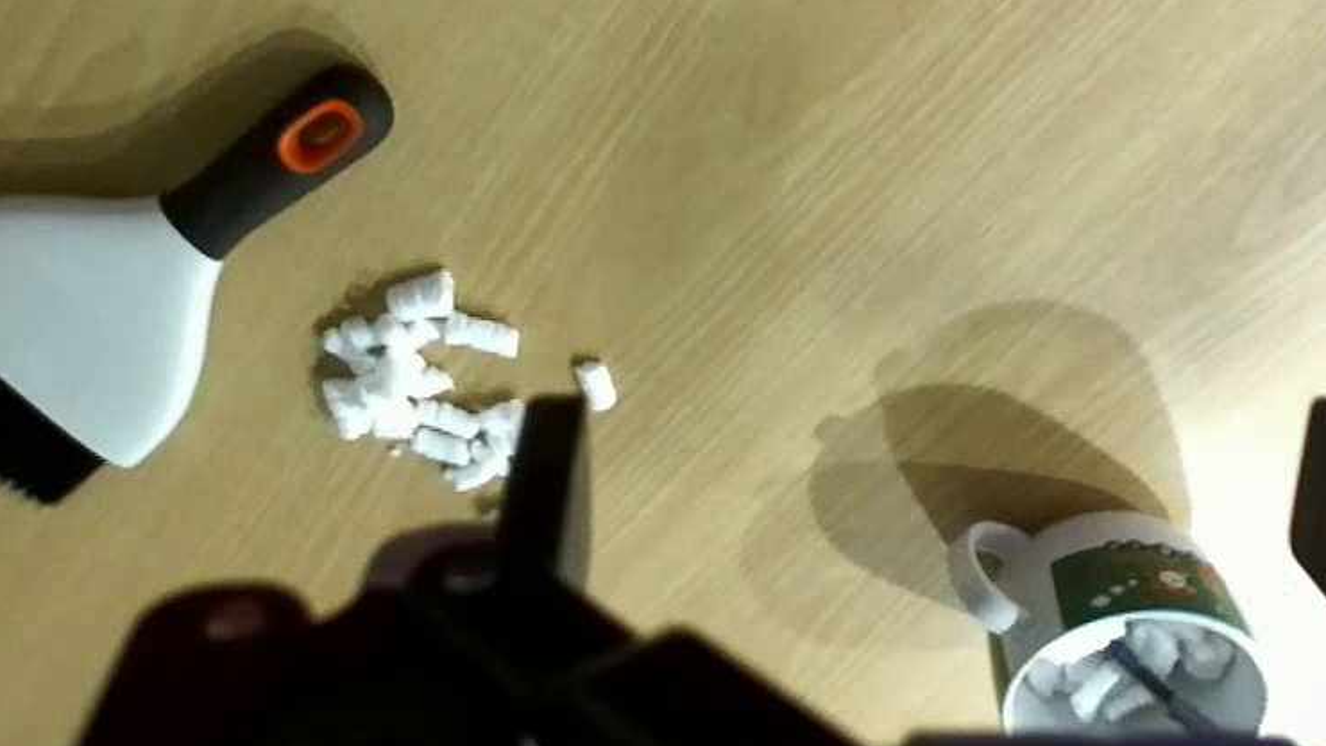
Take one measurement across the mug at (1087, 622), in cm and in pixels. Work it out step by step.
Physical size ~ 11.1 cm
Edges: (979, 622), (1244, 622)
Size in pixels = 1244 - 979 = 265 px
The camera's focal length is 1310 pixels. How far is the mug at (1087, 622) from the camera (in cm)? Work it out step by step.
Depth = focal length * physical size / size in pixels = 1310 * 11.1 / 265 = 54.9 cm
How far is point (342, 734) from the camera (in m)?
0.111
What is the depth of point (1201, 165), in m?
0.540
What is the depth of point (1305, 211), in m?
0.553
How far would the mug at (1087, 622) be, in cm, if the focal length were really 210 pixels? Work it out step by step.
Depth = focal length * physical size / size in pixels = 210 * 11.1 / 265 = 8.8 cm
